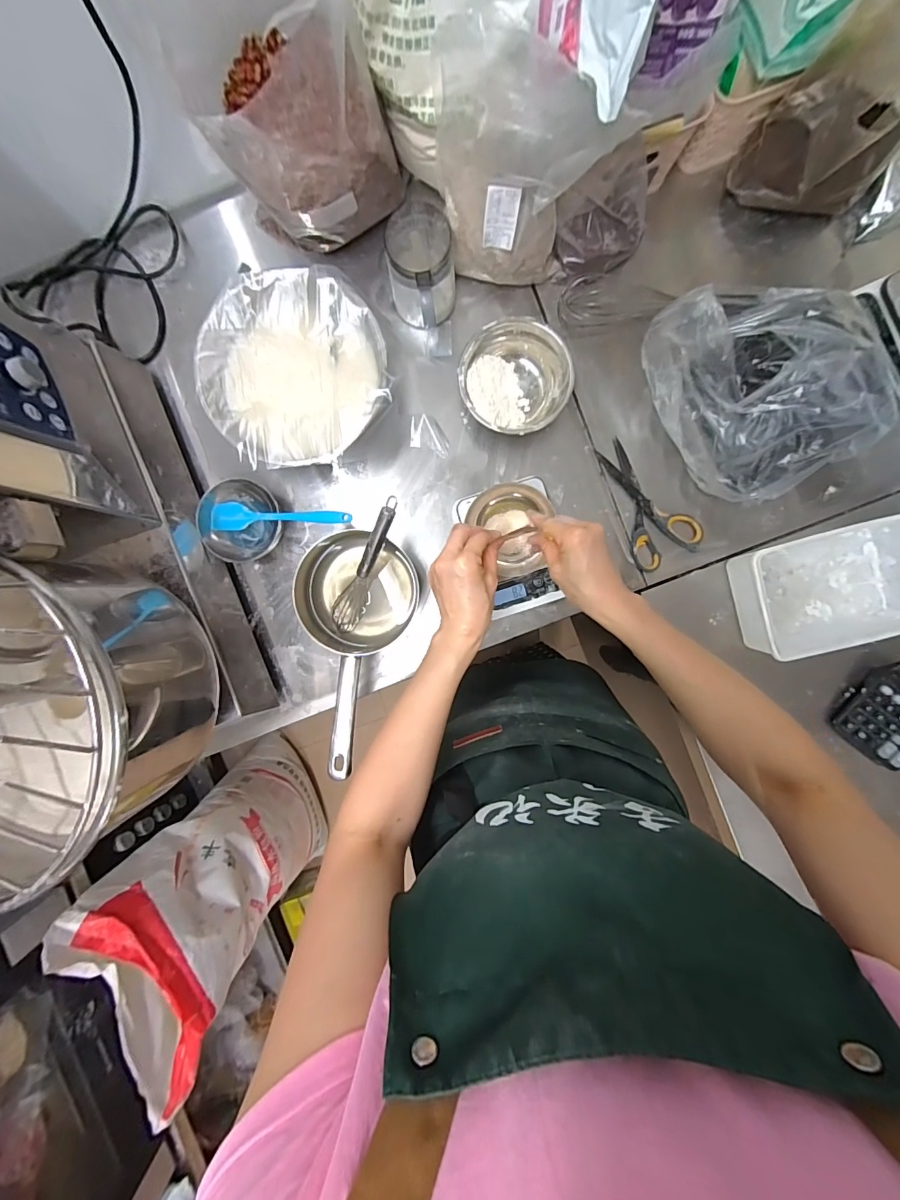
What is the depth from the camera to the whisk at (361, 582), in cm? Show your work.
Edges: (396, 506), (336, 629)
Real size parallel to the image plane ≈ 17.9 cm
Apparent size = √((396 − 336)² + (629 − 506)²) = 137 px
Focal length ≈ 430 px
Distance = focal length × real size ÷ apparent size = 430 × 17.9 ÷ 137 = 56.2 cm
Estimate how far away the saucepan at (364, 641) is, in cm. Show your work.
Edges: (413, 563), (329, 774)
Real size parallel to the image plane ≈ 30.9 cm
Apparent size = √((413 − 329)² + (774 − 563)²) = 227 px
Distance = focal length × real size ÷ apparent size = 430 × 30.9 ÷ 227 = 58.5 cm
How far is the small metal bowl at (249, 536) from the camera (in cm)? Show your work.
Edges: (197, 526), (283, 526)
Real size parallel to the image plane ≈ 12.2 cm
Apparent size = 283 − 197 = 86 px
Distance = focal length × real size ÷ apparent size = 430 × 12.2 ÷ 86 = 61.0 cm
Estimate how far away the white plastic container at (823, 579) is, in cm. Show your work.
Edges: (735, 613), (899, 573)
Real size parallel to the image plane ≈ 22.9 cm
Apparent size = √((899 − 735)² + (613 − 573)²) = 169 px
Distance = focal length × real size ÷ apparent size = 430 × 22.9 ÷ 169 = 58.3 cm
